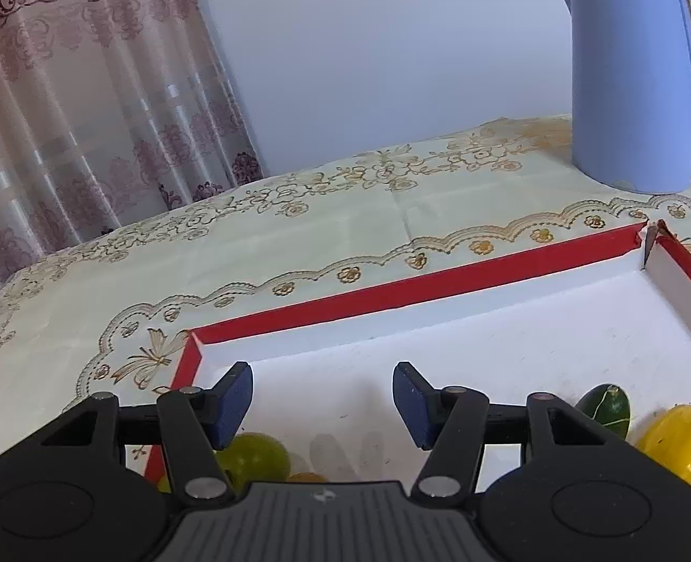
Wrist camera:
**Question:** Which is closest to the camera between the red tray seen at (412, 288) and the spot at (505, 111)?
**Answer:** The red tray seen at (412, 288).

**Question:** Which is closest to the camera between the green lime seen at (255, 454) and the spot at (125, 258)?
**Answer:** The green lime seen at (255, 454).

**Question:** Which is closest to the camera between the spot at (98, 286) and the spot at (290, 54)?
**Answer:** The spot at (98, 286).

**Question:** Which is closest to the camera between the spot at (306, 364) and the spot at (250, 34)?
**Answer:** The spot at (306, 364).

